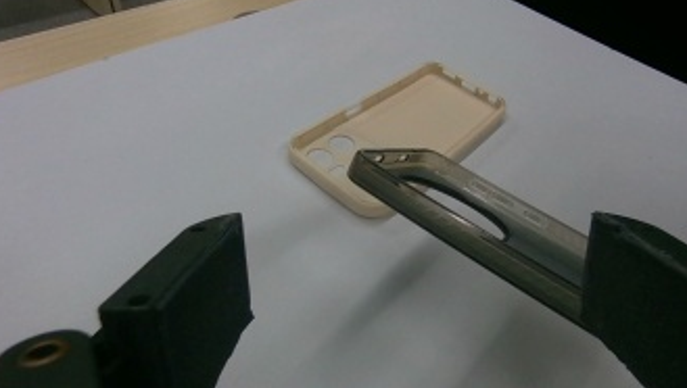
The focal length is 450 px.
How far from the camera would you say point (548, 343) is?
0.740 feet

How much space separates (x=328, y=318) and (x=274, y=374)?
37mm

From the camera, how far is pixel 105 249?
0.790 ft

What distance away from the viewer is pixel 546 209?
0.291m

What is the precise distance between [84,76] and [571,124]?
0.371m

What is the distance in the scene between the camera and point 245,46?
38.7 centimetres

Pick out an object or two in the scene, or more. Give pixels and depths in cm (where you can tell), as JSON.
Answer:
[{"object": "grey case", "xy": [460, 211]}, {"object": "beige phone case", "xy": [404, 128], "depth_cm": 33.2}]

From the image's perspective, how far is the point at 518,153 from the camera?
1.073 feet

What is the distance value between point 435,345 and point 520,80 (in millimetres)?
273

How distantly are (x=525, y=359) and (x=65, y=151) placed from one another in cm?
28.7

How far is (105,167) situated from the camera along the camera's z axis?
0.279 meters

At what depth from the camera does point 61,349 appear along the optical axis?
0.065 meters

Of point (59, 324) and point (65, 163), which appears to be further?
point (65, 163)

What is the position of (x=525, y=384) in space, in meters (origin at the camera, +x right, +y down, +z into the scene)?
(0.088, 0.092, 0.210)

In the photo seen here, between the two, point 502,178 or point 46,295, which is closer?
point 46,295

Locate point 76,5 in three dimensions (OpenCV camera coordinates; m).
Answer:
(-0.939, -0.666, 1.691)

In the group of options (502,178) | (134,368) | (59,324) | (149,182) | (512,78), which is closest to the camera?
(134,368)

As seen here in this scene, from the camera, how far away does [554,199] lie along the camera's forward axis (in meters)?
0.299
